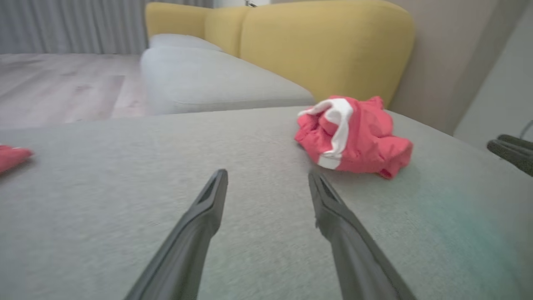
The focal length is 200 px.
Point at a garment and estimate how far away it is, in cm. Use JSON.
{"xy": [348, 142], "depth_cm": 21.2}
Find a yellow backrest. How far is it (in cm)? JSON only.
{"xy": [334, 44], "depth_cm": 74.1}
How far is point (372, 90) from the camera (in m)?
0.770
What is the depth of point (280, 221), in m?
0.187
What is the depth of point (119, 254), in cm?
14.3
